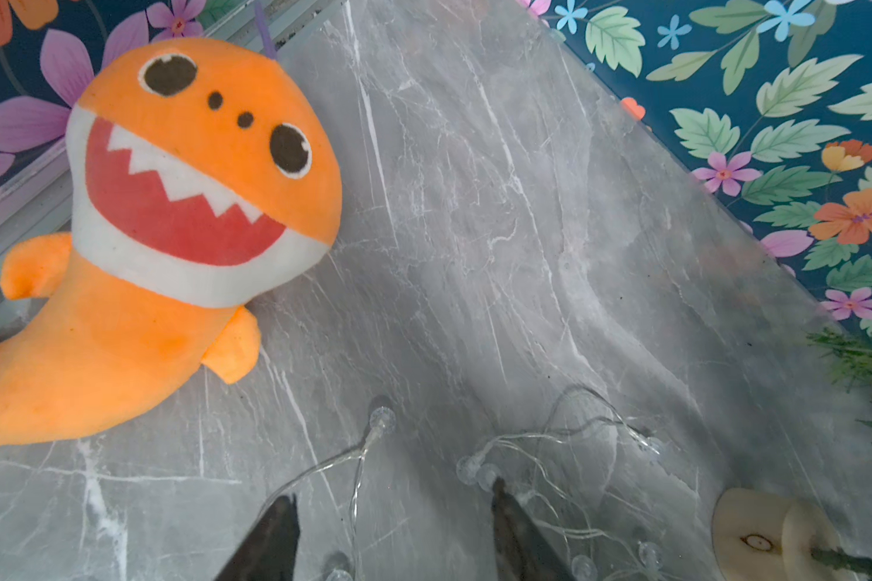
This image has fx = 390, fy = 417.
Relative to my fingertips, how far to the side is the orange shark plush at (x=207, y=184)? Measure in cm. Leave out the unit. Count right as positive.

-7.9

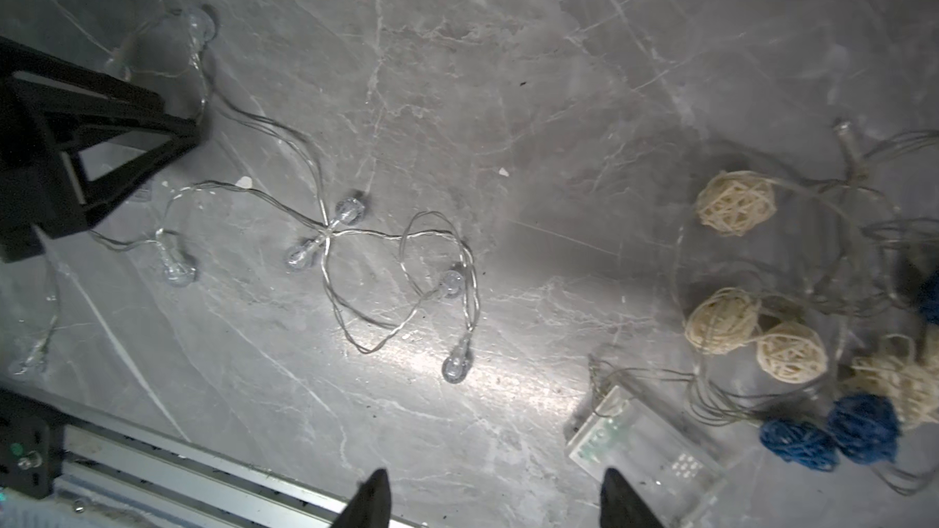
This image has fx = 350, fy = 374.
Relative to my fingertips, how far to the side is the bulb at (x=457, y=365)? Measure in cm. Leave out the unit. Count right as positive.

-2.0

